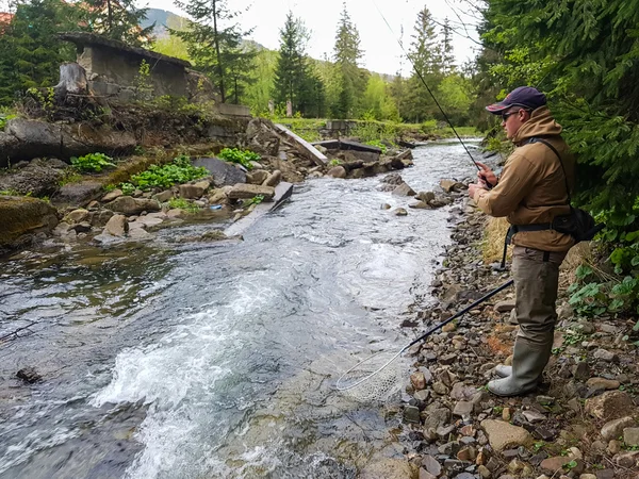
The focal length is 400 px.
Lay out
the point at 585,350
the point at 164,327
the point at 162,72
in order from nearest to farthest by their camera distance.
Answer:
the point at 585,350
the point at 164,327
the point at 162,72

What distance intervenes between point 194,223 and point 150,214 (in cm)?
133

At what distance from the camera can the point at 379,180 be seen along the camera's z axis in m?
16.6

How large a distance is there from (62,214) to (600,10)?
10.4 m

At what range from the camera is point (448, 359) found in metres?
3.71

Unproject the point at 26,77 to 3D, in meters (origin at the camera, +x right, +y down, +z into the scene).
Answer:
(-15.61, -8.64, 21.38)

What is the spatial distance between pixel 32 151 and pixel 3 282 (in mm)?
5907

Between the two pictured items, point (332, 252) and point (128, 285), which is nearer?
point (128, 285)

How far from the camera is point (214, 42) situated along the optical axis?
22.5 m

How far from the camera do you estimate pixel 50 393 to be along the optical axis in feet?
11.9

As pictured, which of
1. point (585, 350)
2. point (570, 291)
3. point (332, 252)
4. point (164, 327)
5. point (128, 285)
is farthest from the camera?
point (332, 252)

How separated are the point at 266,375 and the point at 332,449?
1190mm

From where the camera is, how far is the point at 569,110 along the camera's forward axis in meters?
2.85

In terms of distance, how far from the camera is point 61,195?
1016cm

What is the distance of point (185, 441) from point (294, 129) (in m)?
26.9

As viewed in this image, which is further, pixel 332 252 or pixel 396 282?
pixel 332 252

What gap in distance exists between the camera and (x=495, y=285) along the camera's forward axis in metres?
5.12

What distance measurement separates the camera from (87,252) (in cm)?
757

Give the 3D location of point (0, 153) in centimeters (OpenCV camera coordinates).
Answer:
(-767, -206, 966)

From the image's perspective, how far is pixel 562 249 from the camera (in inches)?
104

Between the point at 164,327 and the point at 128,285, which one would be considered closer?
the point at 164,327

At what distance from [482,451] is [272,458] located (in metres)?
1.42

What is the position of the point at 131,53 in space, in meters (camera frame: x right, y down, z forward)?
(-7.56, -7.47, 16.16)
